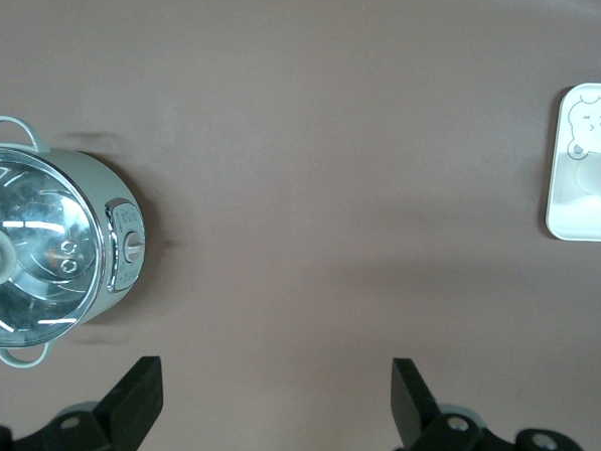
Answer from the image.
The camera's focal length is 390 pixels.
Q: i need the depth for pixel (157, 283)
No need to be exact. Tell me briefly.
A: Pixel (157, 283) lies at roughly 597 mm from the camera.
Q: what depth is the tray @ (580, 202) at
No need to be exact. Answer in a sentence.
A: The distance between the lens and the tray @ (580, 202) is 561 mm.
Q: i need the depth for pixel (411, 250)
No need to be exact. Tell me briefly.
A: Looking through the camera, pixel (411, 250) is about 582 mm away.
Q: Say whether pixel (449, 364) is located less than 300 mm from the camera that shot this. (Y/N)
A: N.
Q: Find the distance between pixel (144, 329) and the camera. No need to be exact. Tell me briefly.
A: The camera sees pixel (144, 329) at a depth of 607 mm.
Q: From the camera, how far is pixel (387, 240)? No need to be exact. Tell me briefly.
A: The image puts pixel (387, 240) at a depth of 581 mm.
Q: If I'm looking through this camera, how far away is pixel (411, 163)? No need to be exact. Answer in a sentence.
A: Relative to the camera, pixel (411, 163) sits at a depth of 566 mm.
